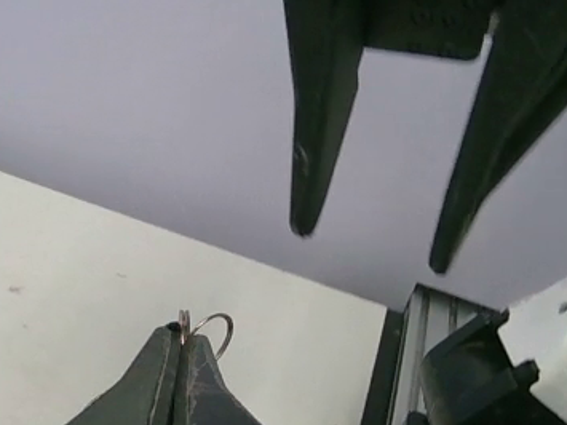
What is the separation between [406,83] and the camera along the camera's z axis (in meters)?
0.619

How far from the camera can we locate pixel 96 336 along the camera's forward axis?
0.505 meters

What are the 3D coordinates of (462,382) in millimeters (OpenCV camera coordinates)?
(100, 96, 359)

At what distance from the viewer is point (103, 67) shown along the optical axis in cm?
68.5

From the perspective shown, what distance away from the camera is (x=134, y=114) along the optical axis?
697mm

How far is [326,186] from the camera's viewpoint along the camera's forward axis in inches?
7.85

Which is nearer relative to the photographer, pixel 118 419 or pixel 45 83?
pixel 118 419

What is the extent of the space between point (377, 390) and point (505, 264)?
0.697 ft

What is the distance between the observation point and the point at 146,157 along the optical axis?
28.13 inches

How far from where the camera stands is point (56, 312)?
518 mm

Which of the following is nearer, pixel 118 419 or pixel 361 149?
pixel 118 419

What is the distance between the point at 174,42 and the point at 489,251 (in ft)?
1.261

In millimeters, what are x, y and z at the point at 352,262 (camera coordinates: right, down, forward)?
(74, 56, 704)

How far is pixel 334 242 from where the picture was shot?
27.60 inches

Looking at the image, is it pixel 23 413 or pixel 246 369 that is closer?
pixel 23 413

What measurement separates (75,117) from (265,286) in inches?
11.83

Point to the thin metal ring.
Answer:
[211,326]

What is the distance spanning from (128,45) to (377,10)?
51.2 centimetres
